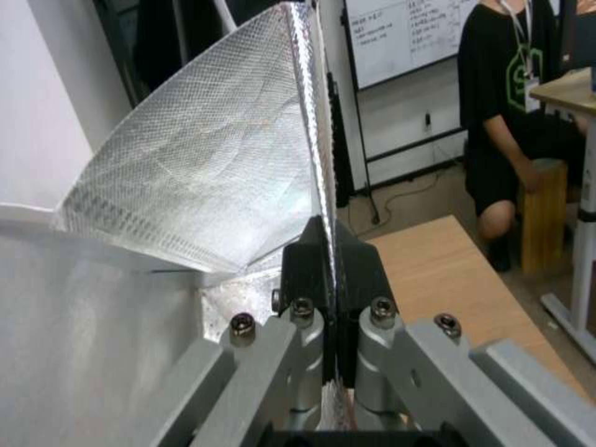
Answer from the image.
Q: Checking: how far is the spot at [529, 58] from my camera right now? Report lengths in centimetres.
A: Roughly 137.8 centimetres.
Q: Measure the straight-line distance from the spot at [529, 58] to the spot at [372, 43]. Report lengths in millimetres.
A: Roughly 1114 millimetres in a straight line.
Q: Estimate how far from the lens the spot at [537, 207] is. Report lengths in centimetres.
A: Roughly 149.6 centimetres from the viewpoint.
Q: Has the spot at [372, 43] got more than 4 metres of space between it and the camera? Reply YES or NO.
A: NO
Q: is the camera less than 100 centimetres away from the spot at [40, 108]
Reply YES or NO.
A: YES
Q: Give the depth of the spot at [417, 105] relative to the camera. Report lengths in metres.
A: It's 2.662 metres away.
